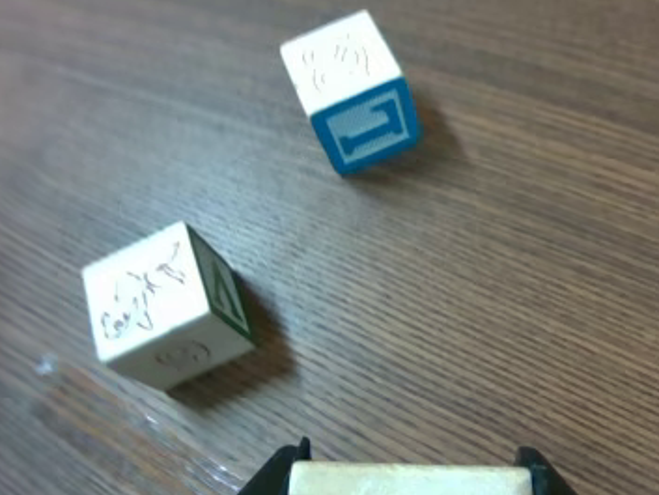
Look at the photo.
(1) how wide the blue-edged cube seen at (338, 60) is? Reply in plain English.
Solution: I'd estimate 2.9 cm.
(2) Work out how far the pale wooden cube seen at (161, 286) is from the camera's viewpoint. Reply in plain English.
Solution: I'd estimate 15.2 cm.
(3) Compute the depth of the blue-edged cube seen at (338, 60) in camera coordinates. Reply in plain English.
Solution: Somewhere near 17.4 cm.
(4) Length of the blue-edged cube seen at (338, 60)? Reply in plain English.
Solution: I'd put the blue-edged cube seen at (338, 60) at 4.3 cm.
